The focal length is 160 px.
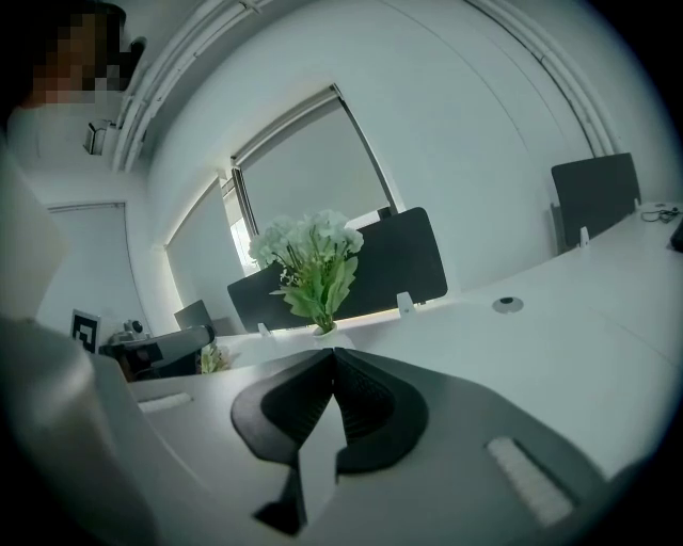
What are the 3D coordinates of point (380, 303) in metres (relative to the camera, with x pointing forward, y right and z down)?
(0.429, 0.114, 0.092)

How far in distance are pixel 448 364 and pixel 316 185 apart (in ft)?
2.54

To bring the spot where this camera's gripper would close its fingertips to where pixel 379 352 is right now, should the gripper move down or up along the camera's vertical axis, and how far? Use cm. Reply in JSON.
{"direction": "down", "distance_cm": 11.5}

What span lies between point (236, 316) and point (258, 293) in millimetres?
573

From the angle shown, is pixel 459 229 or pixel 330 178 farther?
pixel 330 178

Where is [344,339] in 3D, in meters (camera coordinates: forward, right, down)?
(0.207, 0.007, 0.094)

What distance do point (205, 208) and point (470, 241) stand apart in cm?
143.9

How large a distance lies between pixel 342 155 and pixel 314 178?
0.16 metres

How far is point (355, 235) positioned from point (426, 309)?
0.979 feet

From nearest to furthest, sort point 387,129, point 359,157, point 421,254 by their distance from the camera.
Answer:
point 421,254 → point 387,129 → point 359,157

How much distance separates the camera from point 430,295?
0.38 metres

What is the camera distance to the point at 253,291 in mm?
576

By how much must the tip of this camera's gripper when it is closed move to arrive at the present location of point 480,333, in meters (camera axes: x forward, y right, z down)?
(0.116, 0.260, 0.060)

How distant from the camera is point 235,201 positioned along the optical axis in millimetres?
885

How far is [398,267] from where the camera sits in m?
0.39

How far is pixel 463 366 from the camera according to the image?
0.594ft

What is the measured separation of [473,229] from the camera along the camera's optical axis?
0.40m

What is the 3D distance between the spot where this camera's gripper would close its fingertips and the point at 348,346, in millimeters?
111

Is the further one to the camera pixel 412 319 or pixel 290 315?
pixel 290 315

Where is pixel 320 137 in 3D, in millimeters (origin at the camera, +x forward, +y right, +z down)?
(633, -86, -630)

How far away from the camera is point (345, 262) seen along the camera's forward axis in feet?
0.70

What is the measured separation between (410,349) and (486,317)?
0.559 feet

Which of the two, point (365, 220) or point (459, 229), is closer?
point (459, 229)

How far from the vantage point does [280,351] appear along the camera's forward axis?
0.44 metres

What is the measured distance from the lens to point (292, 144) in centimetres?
67.8

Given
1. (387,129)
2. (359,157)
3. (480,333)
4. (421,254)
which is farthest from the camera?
(359,157)

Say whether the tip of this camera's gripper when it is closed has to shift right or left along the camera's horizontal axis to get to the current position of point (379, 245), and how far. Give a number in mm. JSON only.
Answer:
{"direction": "right", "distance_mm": 108}
